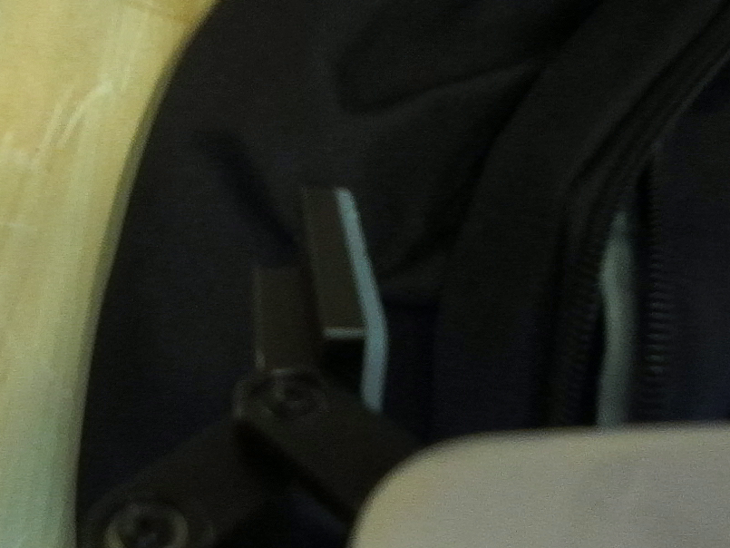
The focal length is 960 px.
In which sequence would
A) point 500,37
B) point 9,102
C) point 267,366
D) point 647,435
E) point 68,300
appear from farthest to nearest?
point 500,37, point 68,300, point 9,102, point 267,366, point 647,435

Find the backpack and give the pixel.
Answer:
(483, 121)

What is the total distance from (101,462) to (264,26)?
12.2 centimetres

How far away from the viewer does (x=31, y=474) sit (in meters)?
0.238

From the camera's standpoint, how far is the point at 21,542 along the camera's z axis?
24.3cm

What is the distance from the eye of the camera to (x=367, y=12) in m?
0.250

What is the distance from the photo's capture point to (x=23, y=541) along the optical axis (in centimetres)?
24.4

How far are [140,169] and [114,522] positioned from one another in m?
0.152

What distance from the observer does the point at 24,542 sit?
24.4 cm

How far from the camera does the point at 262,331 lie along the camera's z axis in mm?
122

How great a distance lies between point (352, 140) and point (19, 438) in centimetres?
11.3

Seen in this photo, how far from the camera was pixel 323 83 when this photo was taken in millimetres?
243

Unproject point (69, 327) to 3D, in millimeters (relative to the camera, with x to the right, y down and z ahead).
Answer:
(-74, 13, 233)

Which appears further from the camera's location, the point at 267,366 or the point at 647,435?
the point at 267,366

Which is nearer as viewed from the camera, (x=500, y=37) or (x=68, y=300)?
(x=68, y=300)

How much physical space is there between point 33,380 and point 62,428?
0.021 m

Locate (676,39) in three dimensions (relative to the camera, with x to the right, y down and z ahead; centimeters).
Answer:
(7.9, -6.1, 25.5)

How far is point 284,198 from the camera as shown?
239 millimetres
